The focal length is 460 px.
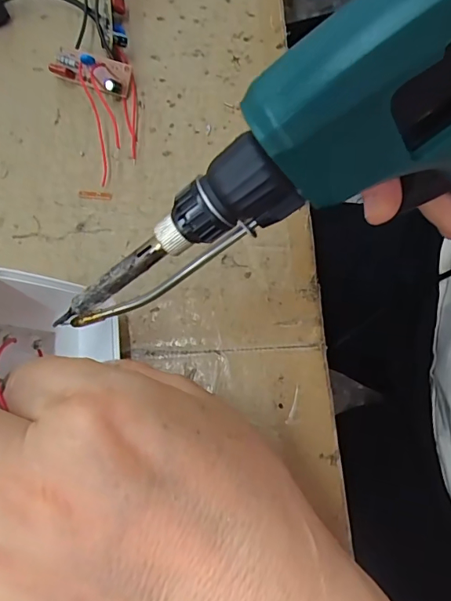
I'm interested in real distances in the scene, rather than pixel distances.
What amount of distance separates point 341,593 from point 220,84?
23.7 cm

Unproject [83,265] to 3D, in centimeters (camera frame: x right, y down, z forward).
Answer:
(-6.7, -1.7, 21.6)

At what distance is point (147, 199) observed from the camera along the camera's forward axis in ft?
0.75

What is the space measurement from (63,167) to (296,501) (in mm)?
193

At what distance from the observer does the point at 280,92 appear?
0.12m

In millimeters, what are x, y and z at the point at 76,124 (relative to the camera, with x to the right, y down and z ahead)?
(-79, -94, 244)

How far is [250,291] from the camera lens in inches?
8.23

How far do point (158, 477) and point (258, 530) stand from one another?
32 millimetres

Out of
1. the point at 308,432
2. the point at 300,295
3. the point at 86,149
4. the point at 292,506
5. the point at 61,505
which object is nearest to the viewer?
the point at 61,505

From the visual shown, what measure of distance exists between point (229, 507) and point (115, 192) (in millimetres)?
163

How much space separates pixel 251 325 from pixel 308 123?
0.10 metres

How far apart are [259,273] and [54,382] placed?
112mm

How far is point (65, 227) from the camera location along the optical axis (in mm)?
224

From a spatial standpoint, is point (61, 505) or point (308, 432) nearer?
point (61, 505)

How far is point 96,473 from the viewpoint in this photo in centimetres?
10.8

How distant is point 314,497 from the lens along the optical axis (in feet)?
0.59

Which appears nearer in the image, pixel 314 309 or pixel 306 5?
pixel 314 309

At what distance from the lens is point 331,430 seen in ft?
0.62

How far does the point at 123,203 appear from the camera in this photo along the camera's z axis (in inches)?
8.96

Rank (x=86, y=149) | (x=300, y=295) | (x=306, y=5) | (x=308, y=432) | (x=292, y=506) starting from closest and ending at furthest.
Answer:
(x=292, y=506), (x=308, y=432), (x=300, y=295), (x=86, y=149), (x=306, y=5)

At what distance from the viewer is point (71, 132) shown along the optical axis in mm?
242

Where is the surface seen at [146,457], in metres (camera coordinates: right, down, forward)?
(-0.020, 0.039, 0.114)

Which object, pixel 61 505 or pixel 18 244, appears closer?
pixel 61 505
